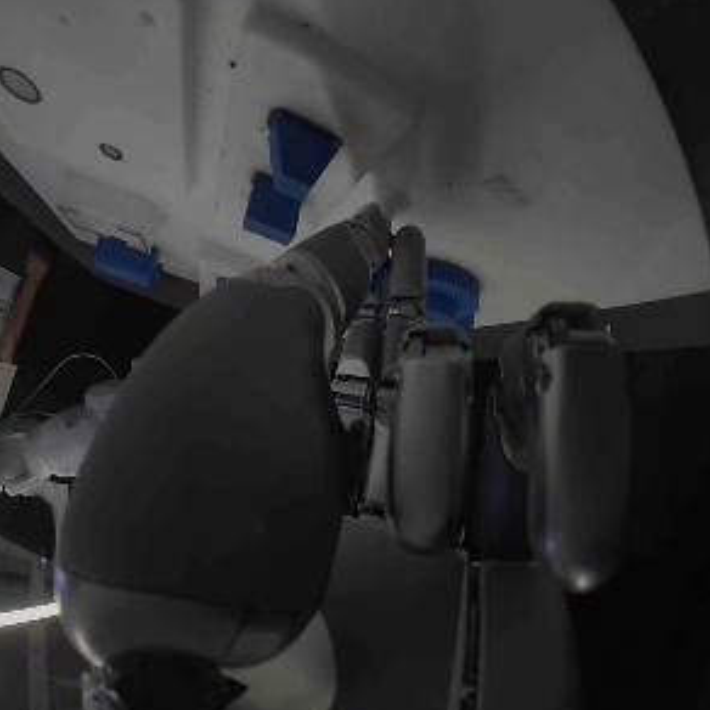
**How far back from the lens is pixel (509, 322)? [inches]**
9.5

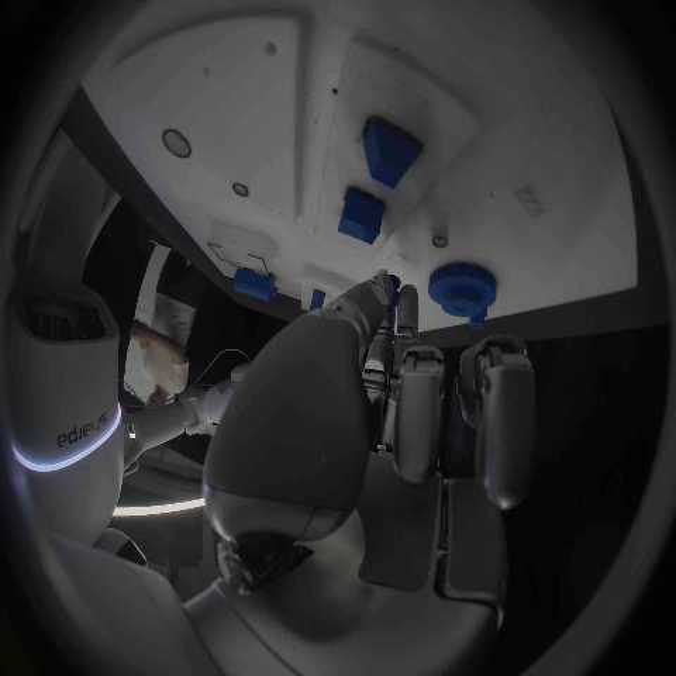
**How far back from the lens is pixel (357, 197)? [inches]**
3.6

